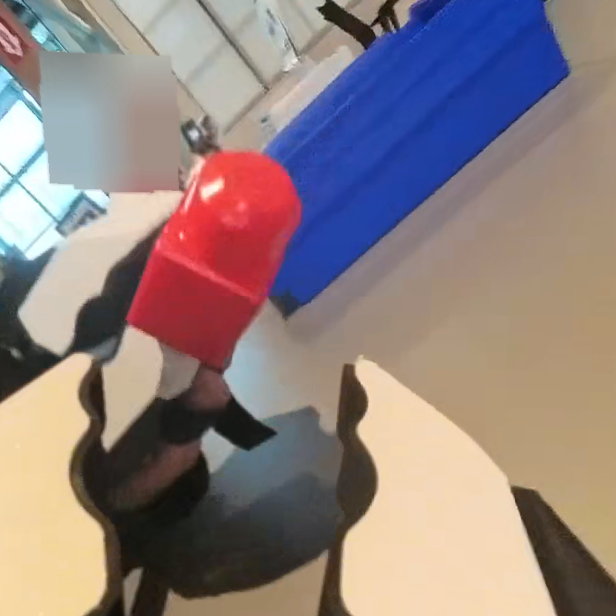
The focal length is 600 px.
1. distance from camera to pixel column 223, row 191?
Somewhere near 14.2 cm.
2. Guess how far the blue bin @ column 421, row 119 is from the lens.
The blue bin @ column 421, row 119 sits about 49.7 cm away.
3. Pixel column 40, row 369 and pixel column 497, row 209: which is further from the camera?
Pixel column 497, row 209 is the farther one.
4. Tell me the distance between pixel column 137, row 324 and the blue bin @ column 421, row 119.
roughly 37.8 cm
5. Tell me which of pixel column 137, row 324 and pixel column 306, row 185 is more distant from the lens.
I'd go with pixel column 306, row 185.
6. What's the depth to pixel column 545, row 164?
It's roughly 42.2 cm from the lens.
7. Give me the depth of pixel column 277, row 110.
Roughly 206.4 cm from the viewpoint.
